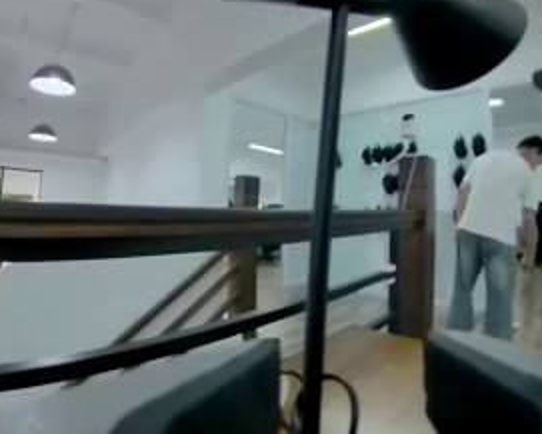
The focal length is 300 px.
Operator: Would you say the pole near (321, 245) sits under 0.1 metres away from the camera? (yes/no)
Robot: No.
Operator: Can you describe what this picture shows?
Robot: It shows a bright, white-walled indoor space with a dark railing, a black lamp in the foreground, and a person standing on the right with their back to the camera.
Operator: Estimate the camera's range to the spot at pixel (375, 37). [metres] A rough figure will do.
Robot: 3.3 metres.
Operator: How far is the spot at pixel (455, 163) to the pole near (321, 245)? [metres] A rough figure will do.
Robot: 3.4 metres.
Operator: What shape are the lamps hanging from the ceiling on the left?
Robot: They are dome-shaped.
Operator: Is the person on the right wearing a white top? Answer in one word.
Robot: Yes
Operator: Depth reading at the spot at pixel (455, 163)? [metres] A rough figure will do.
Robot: 2.9 metres.
